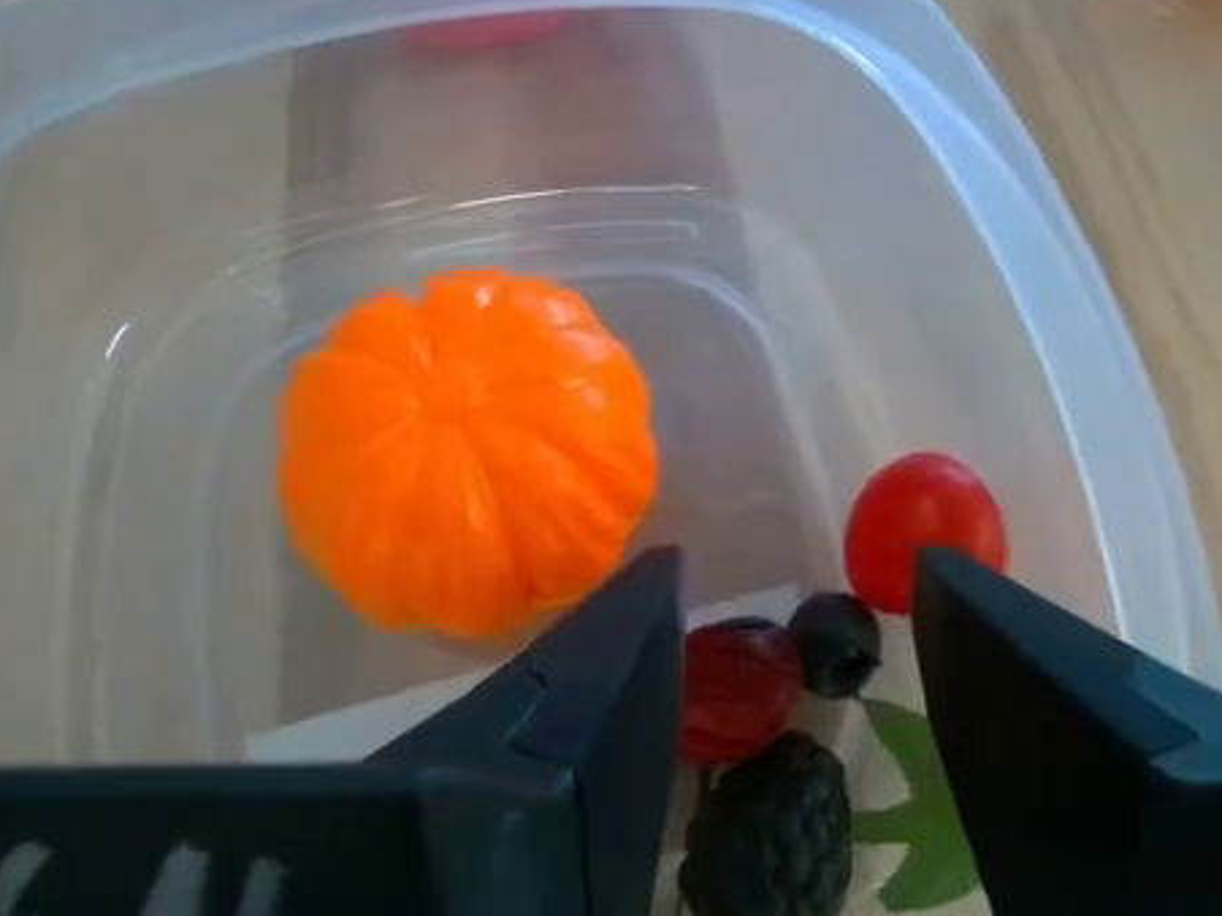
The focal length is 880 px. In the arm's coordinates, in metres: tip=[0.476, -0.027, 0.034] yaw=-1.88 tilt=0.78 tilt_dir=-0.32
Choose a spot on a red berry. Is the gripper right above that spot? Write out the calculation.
Red berry: pixel (724, 687)
Where the gripper would land: (794, 626)
Error right in the image ≈ -0.011 m
Error up in the image ≈ -0.010 m
Image right, in the arm's axes = (cos(yaw), sin(yaw)) = (cos(-1.88), sin(-1.88)) = (-0.304, -0.953)
Image up, in the arm's axes = (-sin(yaw), cos(yaw)) = (0.953, -0.304)
Move = error right · image right + error up · image up = -0.011 · (-0.304, -0.953) + (-0.010) · (0.953, -0.304) = (-0.006, 0.014) m
Goal = tip + move = (0.476, -0.027) + (-0.006, 0.014) = (0.470, -0.013) m
Length of the move = √((-0.006)² + 0.014²) = 0.015 m
Lined up (within 0.02 m)? 0.015 < 0.02, so yes
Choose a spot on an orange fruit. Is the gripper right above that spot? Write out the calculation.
Orange fruit: pixel (467, 448)
Where the gripper would land: (794, 626)
Error right in the image ≈ -0.044 m
Error up in the image ≈ 0.016 m
Image right, in the arm's axes = (cos(yaw), sin(yaw)) = (cos(-1.88), sin(-1.88)) = (-0.304, -0.953)
Image up, in the arm's axes = (-sin(yaw), cos(yaw)) = (0.953, -0.304)
Move = error right · image right + error up · image up = -0.044 · (-0.304, -0.953) + 0.016 · (0.953, -0.304) = (0.029, 0.037) m
Goal = tip + move = (0.476, -0.027) + (0.029, 0.037) = (0.505, 0.010) m
Length of the move = √(0.029² + 0.037²) = 0.047 m
Lined up (within 0.02 m)? 0.047 ≥ 0.02, so no
